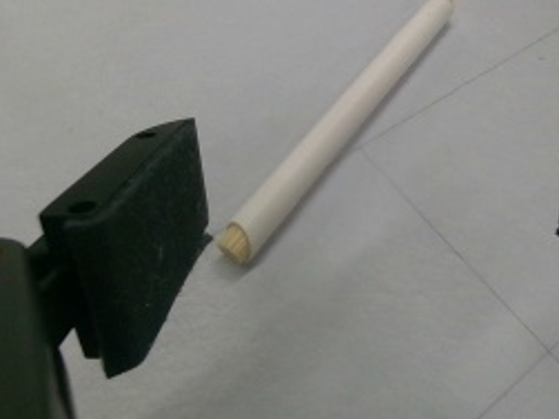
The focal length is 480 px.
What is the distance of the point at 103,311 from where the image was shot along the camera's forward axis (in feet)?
0.260

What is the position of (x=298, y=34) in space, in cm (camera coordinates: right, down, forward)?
(0.9, -7.5, 20.4)

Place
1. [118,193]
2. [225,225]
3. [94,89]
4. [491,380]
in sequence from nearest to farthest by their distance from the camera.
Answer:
1. [118,193]
2. [491,380]
3. [225,225]
4. [94,89]

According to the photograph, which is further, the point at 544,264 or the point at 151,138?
the point at 544,264

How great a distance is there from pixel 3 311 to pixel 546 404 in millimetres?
131

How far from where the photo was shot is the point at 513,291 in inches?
5.56

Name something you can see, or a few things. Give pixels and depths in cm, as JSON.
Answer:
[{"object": "white stick", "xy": [338, 129], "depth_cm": 16.7}]

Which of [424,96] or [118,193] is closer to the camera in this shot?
[118,193]

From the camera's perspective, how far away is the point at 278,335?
14.3cm

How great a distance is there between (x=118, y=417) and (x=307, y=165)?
0.090m

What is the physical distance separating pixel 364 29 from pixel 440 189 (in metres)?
0.084

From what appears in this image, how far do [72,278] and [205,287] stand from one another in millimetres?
75

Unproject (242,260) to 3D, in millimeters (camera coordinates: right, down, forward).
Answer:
(-10, 15, 150)

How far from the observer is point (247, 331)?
0.472ft

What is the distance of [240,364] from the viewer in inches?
5.49

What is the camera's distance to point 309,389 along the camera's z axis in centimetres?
13.4

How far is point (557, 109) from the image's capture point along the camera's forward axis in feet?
0.566

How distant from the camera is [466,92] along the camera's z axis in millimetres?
181
